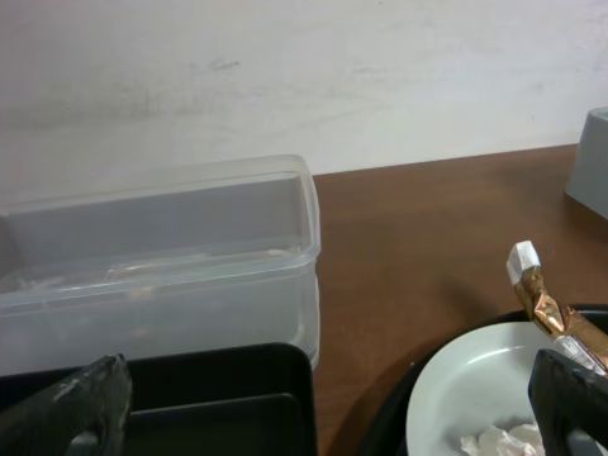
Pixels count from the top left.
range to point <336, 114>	595 millimetres.
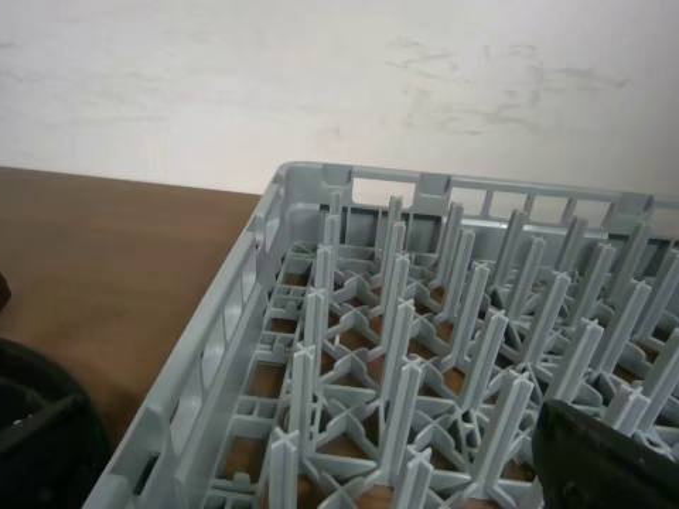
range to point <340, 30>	539 millimetres.
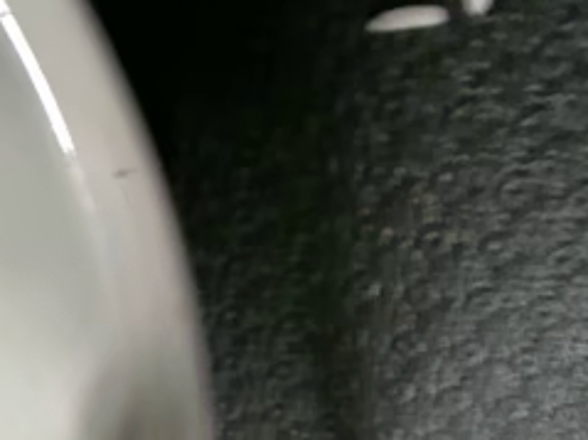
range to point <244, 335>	97 millimetres.
